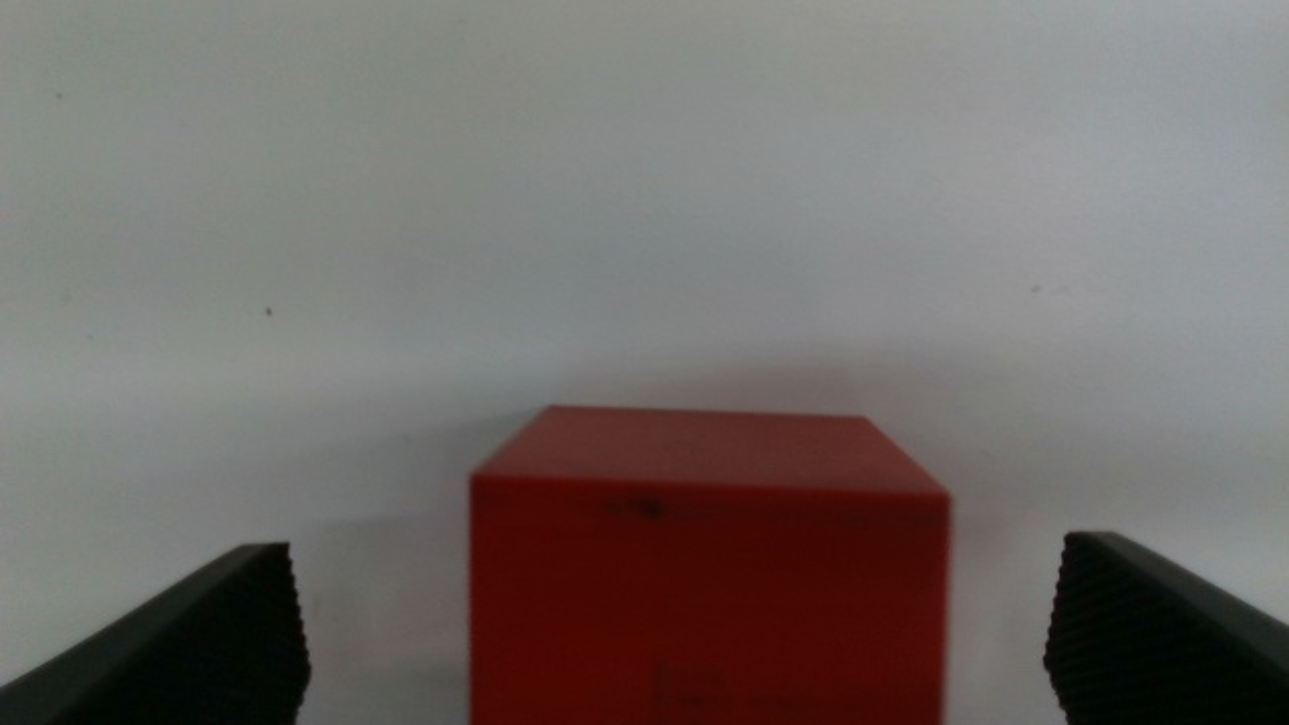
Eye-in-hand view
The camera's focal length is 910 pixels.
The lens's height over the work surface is 6.0 inches.
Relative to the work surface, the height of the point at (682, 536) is 2.1 inches.
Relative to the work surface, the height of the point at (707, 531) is 2.1 inches.
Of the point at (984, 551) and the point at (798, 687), the point at (798, 687) is higher.
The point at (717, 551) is 2.1 inches above the work surface.
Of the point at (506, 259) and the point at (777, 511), the point at (777, 511) is higher.
